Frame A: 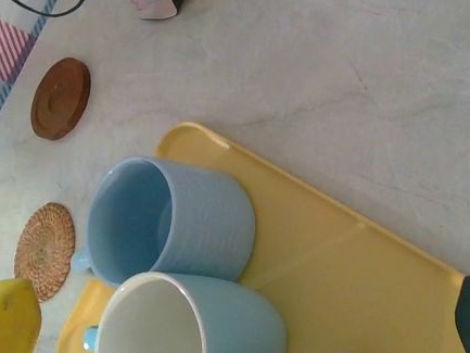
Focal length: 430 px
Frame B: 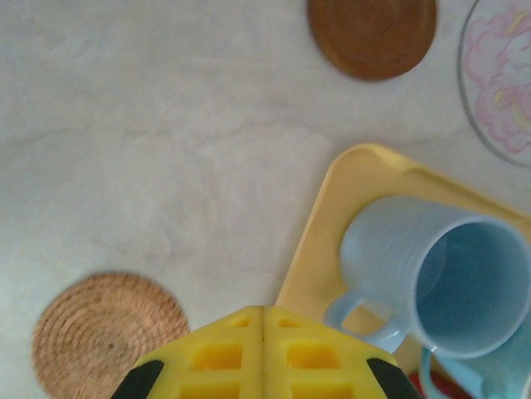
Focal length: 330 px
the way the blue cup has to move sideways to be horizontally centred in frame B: left.
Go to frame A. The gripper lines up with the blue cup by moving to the left.
